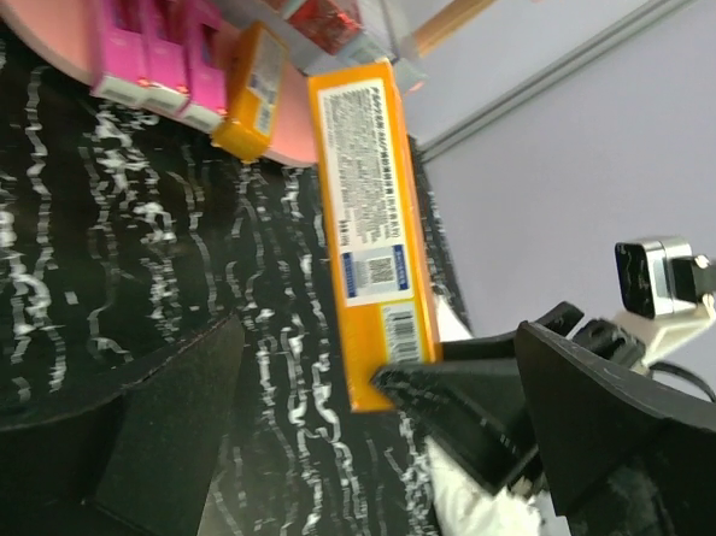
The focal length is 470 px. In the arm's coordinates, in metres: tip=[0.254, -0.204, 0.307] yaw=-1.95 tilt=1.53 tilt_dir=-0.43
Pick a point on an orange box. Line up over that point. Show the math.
Orange box: pixel (383, 299)
Where the gripper would land: (42, 477)
Error right in the image ≈ 0.056 m
Error up in the image ≈ 0.063 m
Image right, in the arm's axes = (cos(yaw), sin(yaw)) = (cos(-1.95), sin(-1.95)) = (-0.370, -0.929)
Image up, in the arm's axes = (-sin(yaw), cos(yaw)) = (0.929, -0.370)
Move = error right × image right + error up × image up = 0.056 × (-0.370, -0.929) + 0.063 × (0.929, -0.370) = (0.038, -0.075) m
Goal = tip + move = (0.254, -0.204) + (0.038, -0.075) = (0.292, -0.279) m
Distance to move = √(0.038² + (-0.075)²) = 0.084 m
Lined up before the move (within 0.02 m)? 0.084 ≥ 0.02, so no
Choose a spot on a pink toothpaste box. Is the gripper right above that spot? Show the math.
Pink toothpaste box: pixel (164, 53)
Where the gripper would land: (42, 477)
Error right in the image ≈ -0.064 m (measured in the arm's xy plane; from this camera angle, the point appears right of the landing spot)
Error up in the image ≈ 0.359 m
Image right, in the arm's axes = (cos(yaw), sin(yaw)) = (cos(-1.95), sin(-1.95)) = (-0.370, -0.929)
Image up, in the arm's axes = (-sin(yaw), cos(yaw)) = (0.929, -0.370)
Move = error right × image right + error up × image up = -0.064 × (-0.370, -0.929) + 0.359 × (0.929, -0.370) = (0.357, -0.073) m
Goal = tip + move = (0.254, -0.204) + (0.357, -0.073) = (0.611, -0.277) m
Distance to move = √(0.357² + (-0.073)²) = 0.364 m
Lined up (within 0.02 m)? 0.364 ≥ 0.02, so no
